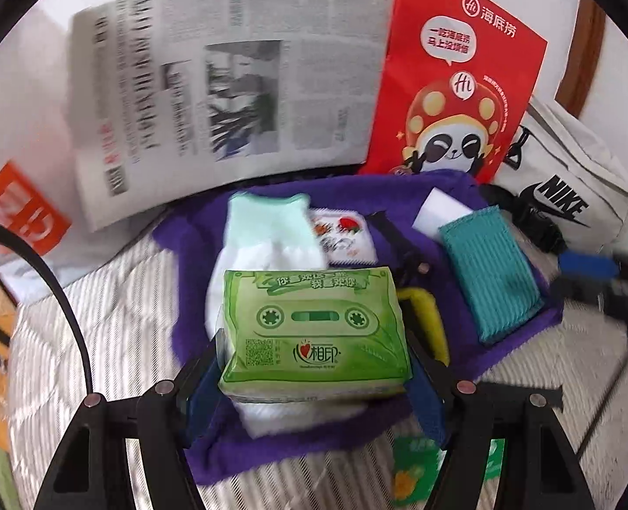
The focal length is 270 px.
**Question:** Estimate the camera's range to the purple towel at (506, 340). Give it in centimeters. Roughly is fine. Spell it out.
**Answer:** seventeen centimetres

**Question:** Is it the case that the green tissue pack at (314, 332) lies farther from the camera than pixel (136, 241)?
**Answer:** no

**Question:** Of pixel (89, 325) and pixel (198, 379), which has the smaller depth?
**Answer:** pixel (198, 379)

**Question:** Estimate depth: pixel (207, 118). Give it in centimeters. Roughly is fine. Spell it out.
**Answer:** nineteen centimetres

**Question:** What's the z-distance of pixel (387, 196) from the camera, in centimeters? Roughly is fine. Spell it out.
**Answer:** twenty-eight centimetres

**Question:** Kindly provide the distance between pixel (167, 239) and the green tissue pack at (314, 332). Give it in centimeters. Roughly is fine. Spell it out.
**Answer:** seventeen centimetres

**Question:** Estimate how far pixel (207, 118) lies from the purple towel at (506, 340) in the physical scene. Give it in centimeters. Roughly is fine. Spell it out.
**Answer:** thirty centimetres

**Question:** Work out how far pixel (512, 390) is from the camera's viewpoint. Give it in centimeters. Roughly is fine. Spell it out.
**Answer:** seven centimetres

